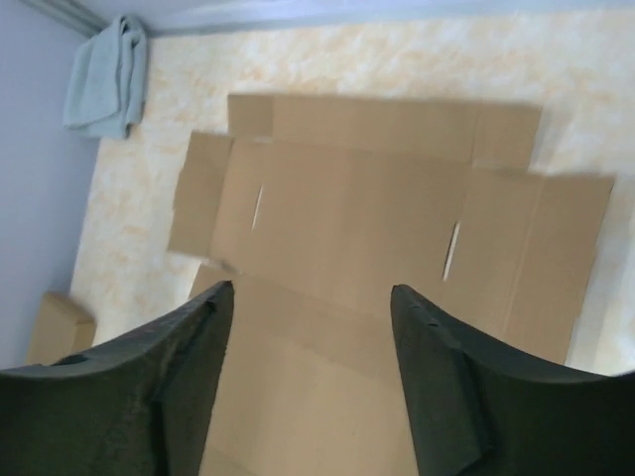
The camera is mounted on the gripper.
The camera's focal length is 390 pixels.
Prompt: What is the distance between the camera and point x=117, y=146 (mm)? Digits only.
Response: 680

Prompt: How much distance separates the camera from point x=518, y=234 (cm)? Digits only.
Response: 36.4

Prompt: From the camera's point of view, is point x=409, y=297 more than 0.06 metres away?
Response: Yep.

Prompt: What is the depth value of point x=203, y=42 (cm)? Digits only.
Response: 59.3

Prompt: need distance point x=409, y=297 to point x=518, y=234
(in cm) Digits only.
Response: 28.7

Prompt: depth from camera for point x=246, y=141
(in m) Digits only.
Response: 0.536

